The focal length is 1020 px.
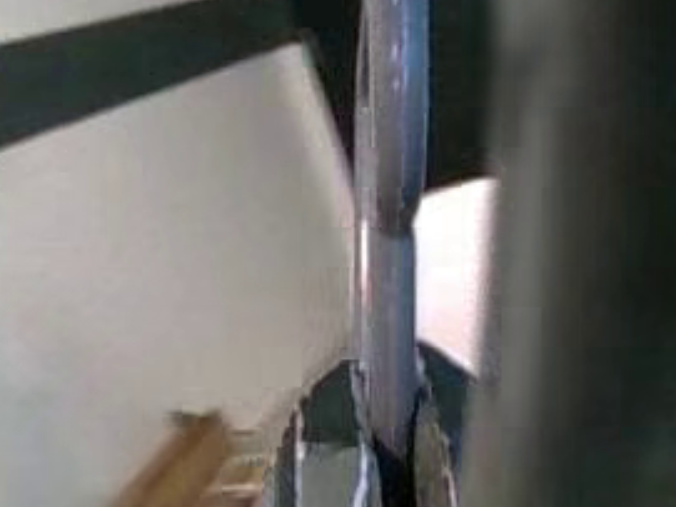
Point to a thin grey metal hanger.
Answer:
(392,128)

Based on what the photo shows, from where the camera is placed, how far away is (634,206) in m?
0.066

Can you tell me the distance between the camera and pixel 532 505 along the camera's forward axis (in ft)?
0.247

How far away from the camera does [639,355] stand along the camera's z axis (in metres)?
0.069

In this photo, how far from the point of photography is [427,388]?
0.093 meters

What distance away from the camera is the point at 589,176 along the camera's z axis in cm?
6.6

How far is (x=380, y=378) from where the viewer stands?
3.70 inches

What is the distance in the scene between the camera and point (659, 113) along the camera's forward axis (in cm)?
6.4
